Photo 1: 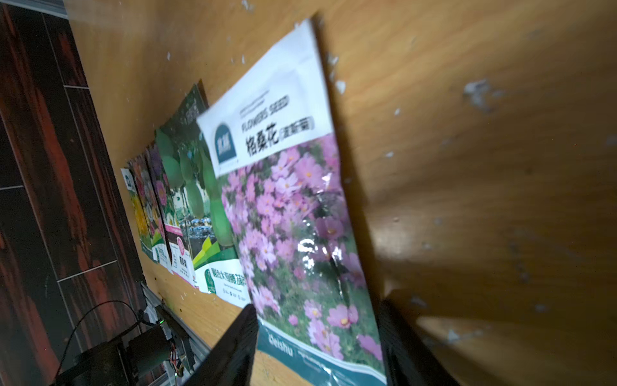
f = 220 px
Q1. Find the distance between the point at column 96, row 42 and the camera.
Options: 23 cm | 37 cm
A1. 37 cm

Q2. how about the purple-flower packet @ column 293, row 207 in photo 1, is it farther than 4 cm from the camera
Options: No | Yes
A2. Yes

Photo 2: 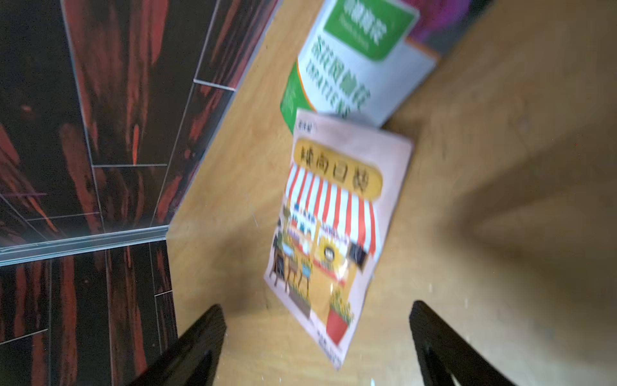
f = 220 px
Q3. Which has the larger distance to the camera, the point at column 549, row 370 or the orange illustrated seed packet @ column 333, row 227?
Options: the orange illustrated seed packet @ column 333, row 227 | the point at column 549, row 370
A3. the orange illustrated seed packet @ column 333, row 227

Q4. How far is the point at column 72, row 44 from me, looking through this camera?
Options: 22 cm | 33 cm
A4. 22 cm

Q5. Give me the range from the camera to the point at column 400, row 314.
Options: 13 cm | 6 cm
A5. 13 cm

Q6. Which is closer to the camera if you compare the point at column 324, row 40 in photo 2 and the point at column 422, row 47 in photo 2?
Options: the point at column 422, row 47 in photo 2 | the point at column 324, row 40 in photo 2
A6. the point at column 422, row 47 in photo 2

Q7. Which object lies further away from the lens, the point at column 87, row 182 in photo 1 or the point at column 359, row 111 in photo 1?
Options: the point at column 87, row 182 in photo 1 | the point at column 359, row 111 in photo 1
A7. the point at column 87, row 182 in photo 1

